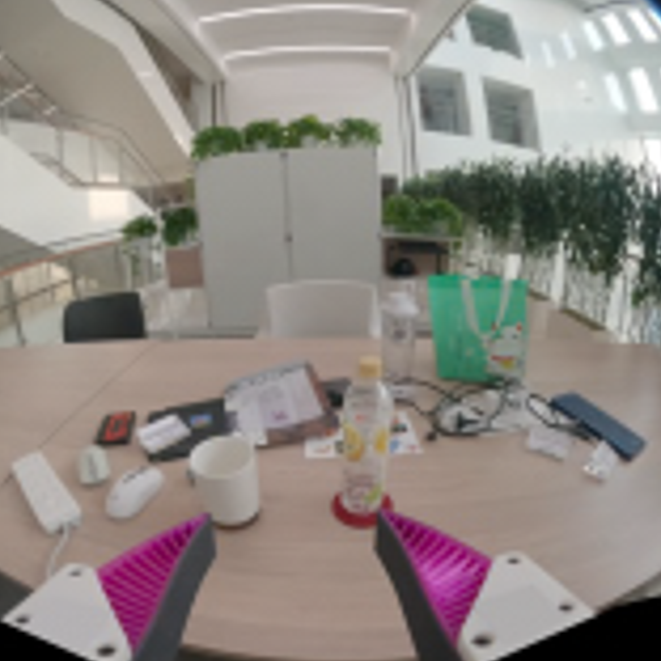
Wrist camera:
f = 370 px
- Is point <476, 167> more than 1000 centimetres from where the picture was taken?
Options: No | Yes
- No
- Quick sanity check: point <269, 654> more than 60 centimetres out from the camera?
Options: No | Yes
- No
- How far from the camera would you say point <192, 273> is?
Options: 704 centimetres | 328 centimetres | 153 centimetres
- 328 centimetres
